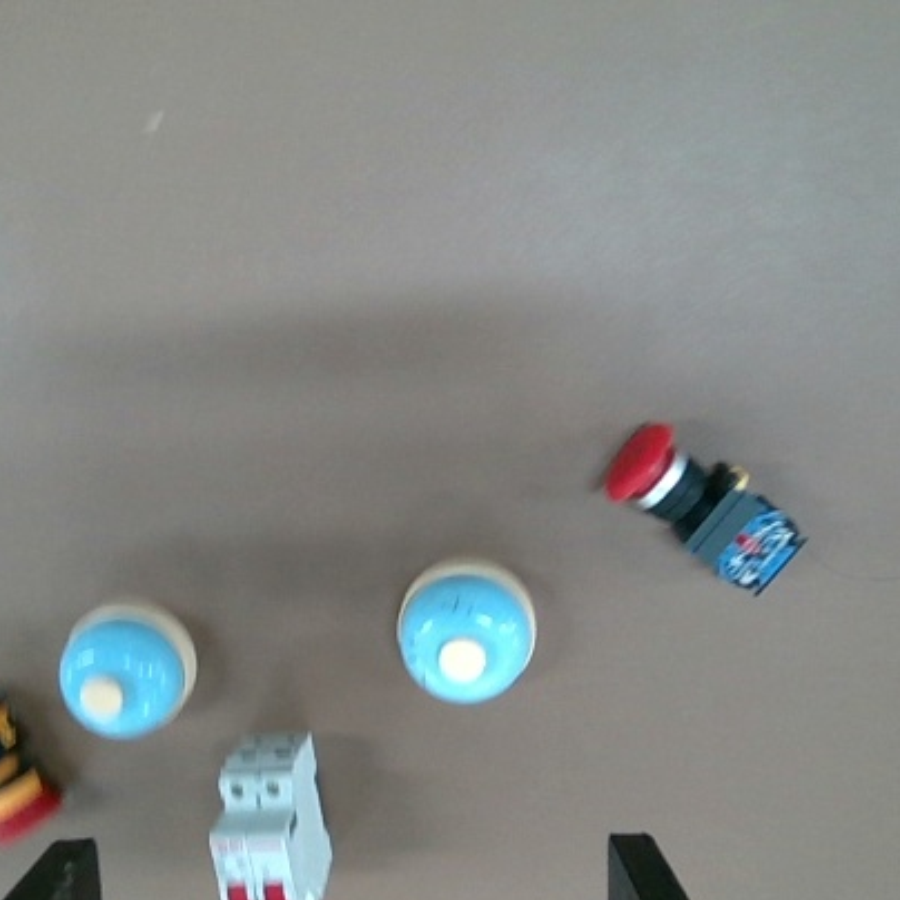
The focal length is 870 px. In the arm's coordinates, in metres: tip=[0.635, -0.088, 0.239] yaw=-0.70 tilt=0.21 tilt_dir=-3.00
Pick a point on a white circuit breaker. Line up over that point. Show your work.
White circuit breaker: at (268, 840)
Where the gripper would land: (454, 526)
Error right in the image: about -0.078 m
Error up in the image: about -0.131 m
Image right, in the arm's axes = (cos(yaw), sin(yaw)) = (cos(-0.70), sin(-0.70)) = (0.765, -0.644)
Image up, in the arm's axes = (-sin(yaw), cos(yaw)) = (0.644, 0.765)
Move = error right * image right + error up * image up = -0.078 * (0.765, -0.644) + (-0.131) * (0.644, 0.765) = (-0.144, -0.050) m
New position = tip + move = (0.635, -0.088) + (-0.144, -0.050) = (0.491, -0.138) m
Distance to move = sqrt((-0.144)^2 + (-0.050)^2) = 0.152 m
Lined up before the move (within 0.02 m)? 0.152 >= 0.02, so no
